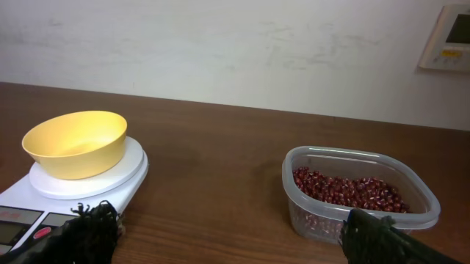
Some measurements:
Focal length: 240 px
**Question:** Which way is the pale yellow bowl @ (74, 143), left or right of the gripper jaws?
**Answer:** left

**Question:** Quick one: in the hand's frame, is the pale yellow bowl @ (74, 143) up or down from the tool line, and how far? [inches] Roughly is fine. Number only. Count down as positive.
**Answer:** 4

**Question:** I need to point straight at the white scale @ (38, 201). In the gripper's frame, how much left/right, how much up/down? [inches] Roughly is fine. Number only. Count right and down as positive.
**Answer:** (-9, 5)

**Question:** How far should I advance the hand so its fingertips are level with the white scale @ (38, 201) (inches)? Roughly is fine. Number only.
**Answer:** 6

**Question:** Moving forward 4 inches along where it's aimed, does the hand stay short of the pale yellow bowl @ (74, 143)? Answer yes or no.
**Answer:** Yes.

